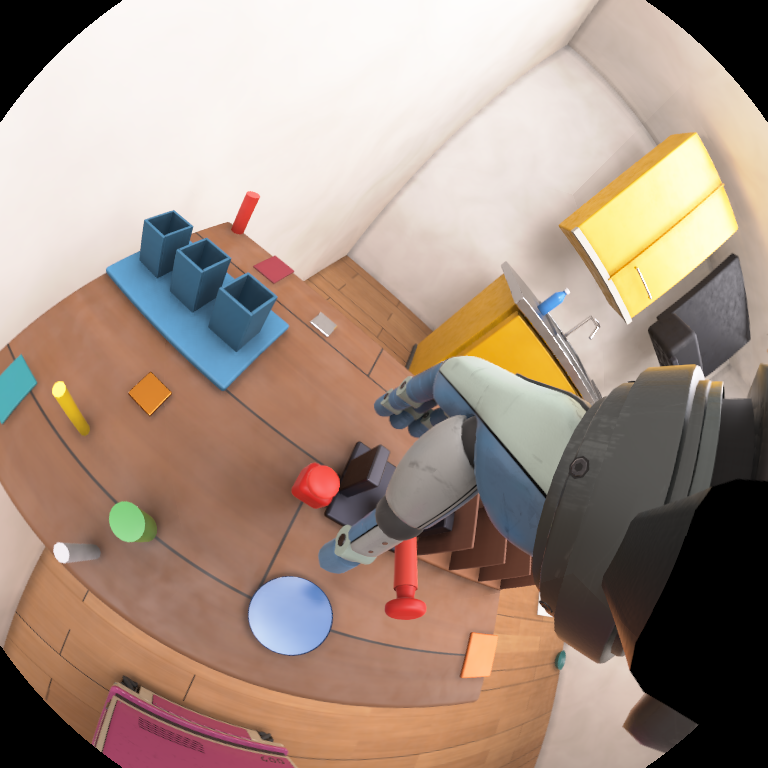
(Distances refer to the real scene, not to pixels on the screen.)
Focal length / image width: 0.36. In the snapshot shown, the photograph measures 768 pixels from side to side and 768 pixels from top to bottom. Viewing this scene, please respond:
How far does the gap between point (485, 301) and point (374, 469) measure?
4.909 ft

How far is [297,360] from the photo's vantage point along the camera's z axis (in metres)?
0.277

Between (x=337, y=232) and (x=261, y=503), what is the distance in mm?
1546

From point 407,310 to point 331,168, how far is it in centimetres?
162.3

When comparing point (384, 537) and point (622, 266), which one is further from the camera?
point (622, 266)

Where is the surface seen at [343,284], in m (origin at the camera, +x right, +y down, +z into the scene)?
(-0.287, -0.706, 1.887)

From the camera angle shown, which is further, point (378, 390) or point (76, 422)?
point (378, 390)

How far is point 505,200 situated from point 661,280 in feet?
3.827

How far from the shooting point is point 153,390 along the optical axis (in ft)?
0.538

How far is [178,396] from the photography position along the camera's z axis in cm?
17.9

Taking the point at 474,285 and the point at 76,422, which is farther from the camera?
the point at 474,285

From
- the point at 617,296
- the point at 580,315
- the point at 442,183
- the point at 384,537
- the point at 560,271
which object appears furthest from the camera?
the point at 580,315

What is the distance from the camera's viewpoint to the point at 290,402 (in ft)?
0.811

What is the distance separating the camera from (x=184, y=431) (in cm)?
17.1

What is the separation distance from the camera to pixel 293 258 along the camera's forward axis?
114.1cm

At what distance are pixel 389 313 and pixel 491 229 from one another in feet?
3.303

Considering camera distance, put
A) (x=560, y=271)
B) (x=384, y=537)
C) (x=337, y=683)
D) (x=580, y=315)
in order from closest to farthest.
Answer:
(x=384, y=537) < (x=337, y=683) < (x=560, y=271) < (x=580, y=315)

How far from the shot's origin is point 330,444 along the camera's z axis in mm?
252

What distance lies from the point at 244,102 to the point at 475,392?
1.786 feet

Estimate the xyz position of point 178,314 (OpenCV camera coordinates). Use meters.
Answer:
(-0.186, -0.063, 0.200)

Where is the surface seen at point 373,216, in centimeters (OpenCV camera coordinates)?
(-7.6, -122.0, 178.9)

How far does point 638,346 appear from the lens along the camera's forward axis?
1784mm

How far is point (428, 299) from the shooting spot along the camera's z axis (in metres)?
2.213
